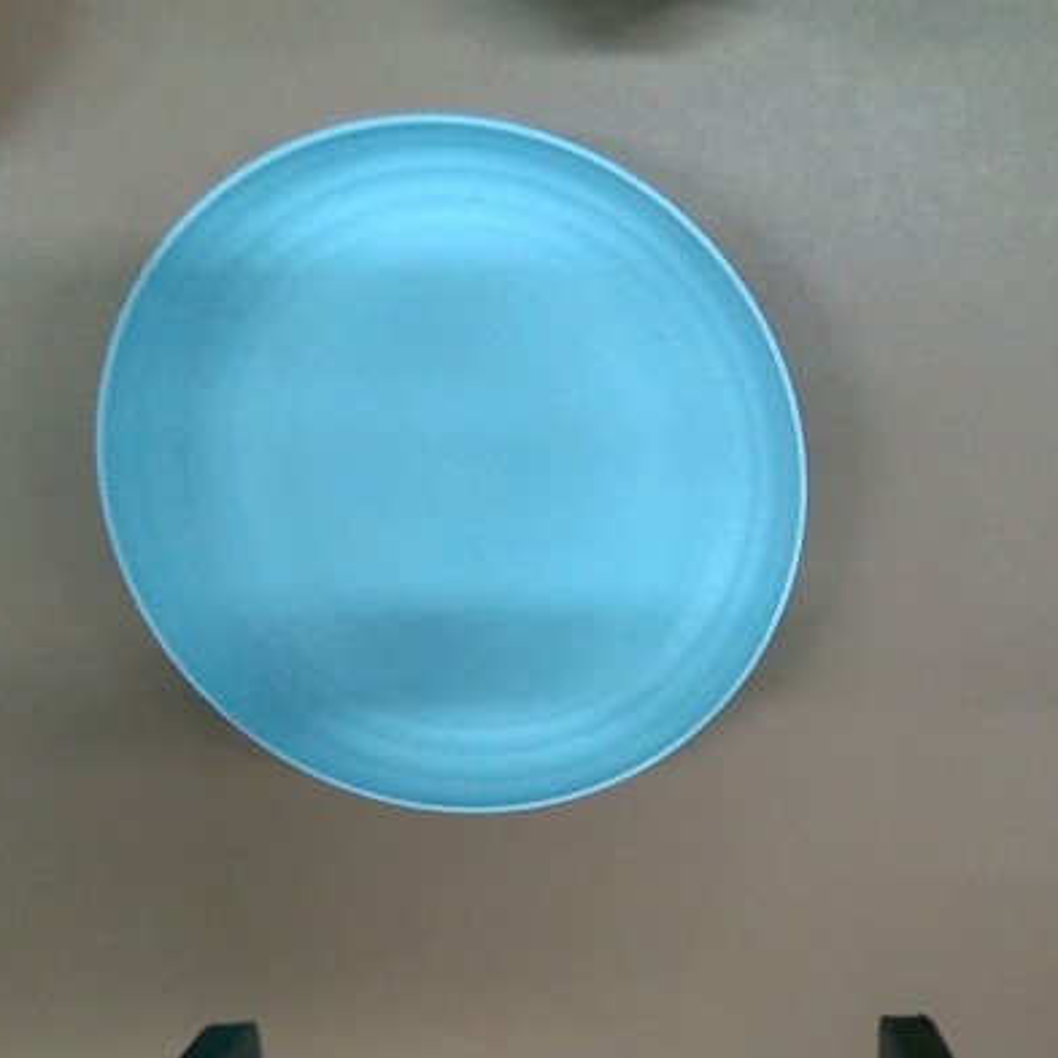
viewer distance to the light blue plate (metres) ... 0.312
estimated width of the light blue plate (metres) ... 0.200
